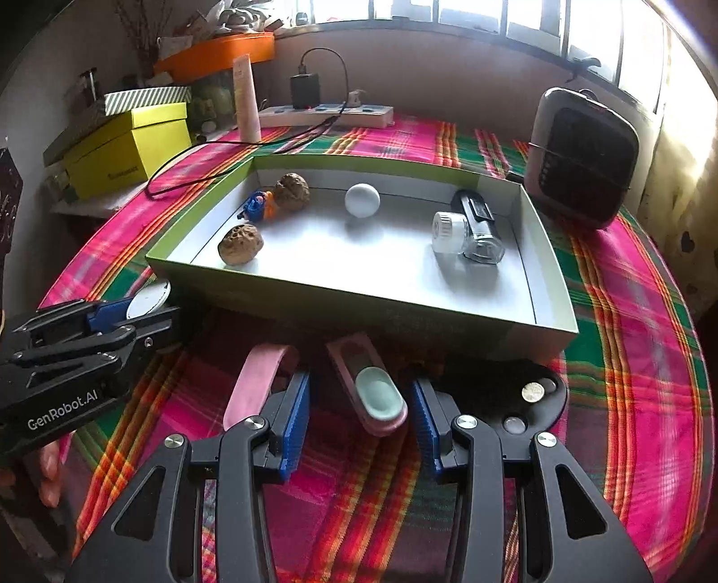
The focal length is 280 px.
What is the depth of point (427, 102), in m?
0.455
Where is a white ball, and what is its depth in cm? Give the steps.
Location: (362, 201)
Opposite edges: (345, 201), (380, 201)
Apparent span = 380 - 345 = 35 px
Physical span ~ 2.6 cm
Depth = focal length * physical span / apparent span = 280 * 2.6 / 35 = 20.8 cm
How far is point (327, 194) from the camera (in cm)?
22.8
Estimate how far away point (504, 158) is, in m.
0.316
